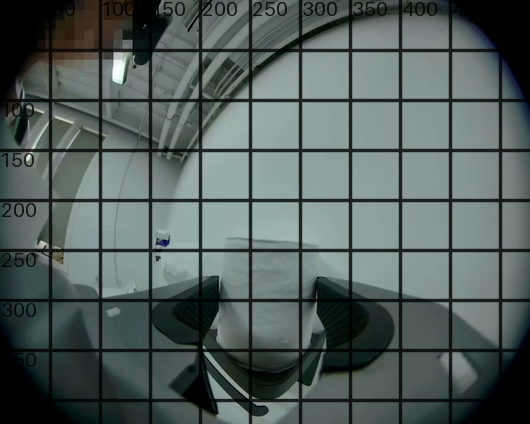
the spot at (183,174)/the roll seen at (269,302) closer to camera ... the roll seen at (269,302)
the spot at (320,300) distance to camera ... 7 centimeters
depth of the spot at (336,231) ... 12 centimeters
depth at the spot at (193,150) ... 152 centimeters
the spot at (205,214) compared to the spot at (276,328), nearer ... the spot at (276,328)
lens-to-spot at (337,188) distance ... 13 centimeters
